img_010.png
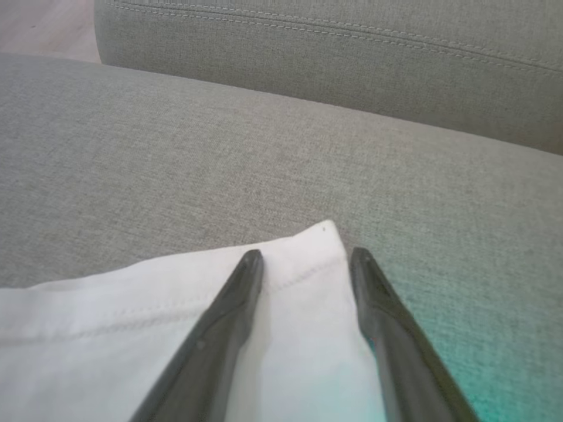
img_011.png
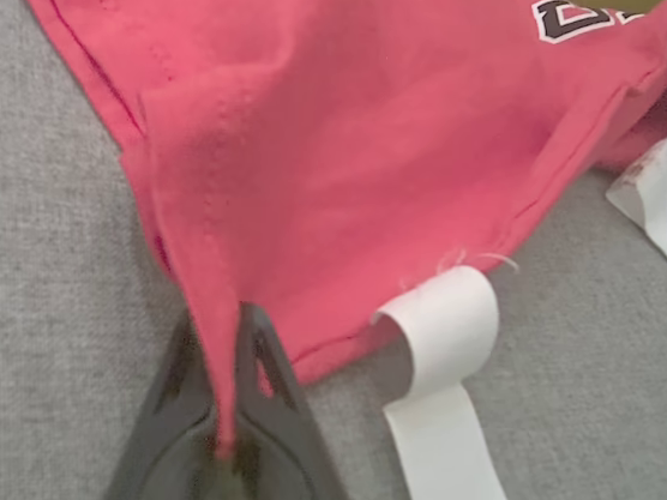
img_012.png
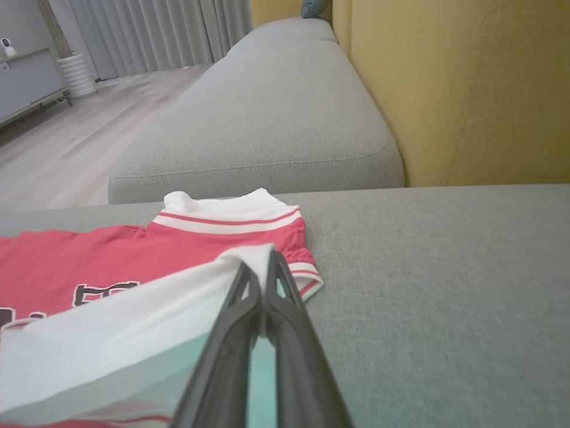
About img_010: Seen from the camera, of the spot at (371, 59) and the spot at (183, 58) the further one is the spot at (183, 58).
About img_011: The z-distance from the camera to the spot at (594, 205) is 22cm.
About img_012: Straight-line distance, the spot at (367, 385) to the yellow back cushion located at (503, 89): 37cm.
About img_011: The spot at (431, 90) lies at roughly 16cm from the camera.
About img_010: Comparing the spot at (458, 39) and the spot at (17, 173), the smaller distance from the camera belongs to the spot at (17, 173).
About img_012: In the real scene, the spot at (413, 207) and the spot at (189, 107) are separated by 60cm, point to point.
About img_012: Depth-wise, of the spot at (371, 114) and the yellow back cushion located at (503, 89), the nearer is the yellow back cushion located at (503, 89).
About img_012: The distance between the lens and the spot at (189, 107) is 71cm.
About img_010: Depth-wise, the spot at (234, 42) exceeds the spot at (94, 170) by 16cm.
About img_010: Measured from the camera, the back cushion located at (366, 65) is 26cm away.
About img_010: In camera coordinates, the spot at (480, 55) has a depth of 23cm.
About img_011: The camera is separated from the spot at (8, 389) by 8cm.
